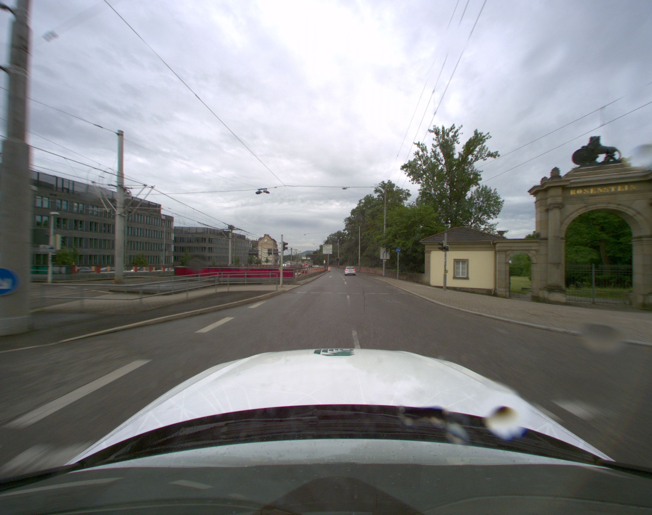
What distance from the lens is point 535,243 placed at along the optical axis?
18.0m

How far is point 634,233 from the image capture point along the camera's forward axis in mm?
16046

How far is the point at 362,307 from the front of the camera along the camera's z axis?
312 inches

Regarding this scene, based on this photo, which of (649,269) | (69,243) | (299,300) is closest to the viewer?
(299,300)

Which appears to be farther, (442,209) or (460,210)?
(460,210)

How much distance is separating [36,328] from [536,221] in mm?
25985

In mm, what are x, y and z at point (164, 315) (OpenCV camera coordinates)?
(-4323, 1523, 6360)

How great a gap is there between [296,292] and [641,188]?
74.4 feet

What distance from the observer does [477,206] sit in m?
34.8

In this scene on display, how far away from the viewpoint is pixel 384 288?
54.2ft

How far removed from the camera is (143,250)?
66.8 meters

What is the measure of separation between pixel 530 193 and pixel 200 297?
23748mm

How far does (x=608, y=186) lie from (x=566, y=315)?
1677 cm

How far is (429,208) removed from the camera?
33714 mm

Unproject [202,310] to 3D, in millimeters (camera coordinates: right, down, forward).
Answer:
(-3860, 1608, 7332)

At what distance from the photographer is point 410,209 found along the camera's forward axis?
35315 mm

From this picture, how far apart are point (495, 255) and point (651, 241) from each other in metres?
8.14

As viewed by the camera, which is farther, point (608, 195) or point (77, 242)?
point (77, 242)

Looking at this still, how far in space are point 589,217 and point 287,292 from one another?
3897 centimetres

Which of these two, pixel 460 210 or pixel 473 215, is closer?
pixel 473 215

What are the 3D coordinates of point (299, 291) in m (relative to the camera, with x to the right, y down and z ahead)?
(-1.69, 1.95, 13.42)

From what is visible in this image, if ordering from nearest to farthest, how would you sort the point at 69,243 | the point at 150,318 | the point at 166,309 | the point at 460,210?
1. the point at 150,318
2. the point at 166,309
3. the point at 460,210
4. the point at 69,243

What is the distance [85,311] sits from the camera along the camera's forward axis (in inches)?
311
